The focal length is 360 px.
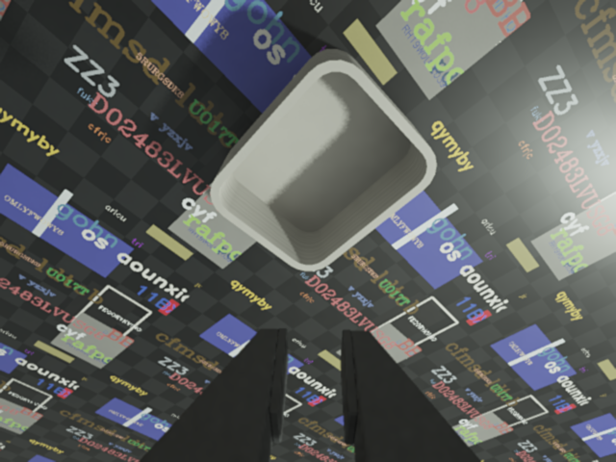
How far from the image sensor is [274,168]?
0.214 metres

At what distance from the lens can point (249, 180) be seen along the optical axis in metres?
0.218

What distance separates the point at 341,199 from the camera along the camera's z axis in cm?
22.5

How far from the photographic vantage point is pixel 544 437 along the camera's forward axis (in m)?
0.386

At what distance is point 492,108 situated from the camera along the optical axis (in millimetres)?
196

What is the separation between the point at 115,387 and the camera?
1.129ft

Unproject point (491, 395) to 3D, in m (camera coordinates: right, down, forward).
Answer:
(0.177, 0.158, 0.344)

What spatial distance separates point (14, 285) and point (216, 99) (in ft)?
0.726

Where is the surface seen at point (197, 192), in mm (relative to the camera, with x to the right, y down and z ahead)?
(-70, -24, 227)

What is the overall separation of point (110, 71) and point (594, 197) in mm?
294

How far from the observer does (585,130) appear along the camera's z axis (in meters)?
0.202

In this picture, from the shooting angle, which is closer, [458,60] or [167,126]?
[458,60]

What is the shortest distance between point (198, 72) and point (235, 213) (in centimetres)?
7.6

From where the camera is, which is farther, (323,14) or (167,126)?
(167,126)

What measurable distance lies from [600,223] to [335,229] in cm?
17.7

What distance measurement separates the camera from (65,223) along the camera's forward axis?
9.48 inches

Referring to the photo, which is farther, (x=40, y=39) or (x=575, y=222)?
(x=575, y=222)
